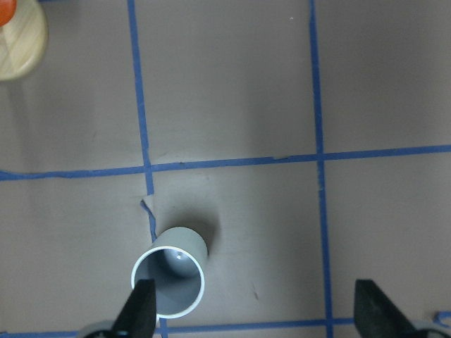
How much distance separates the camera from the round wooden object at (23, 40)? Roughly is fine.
422 mm.
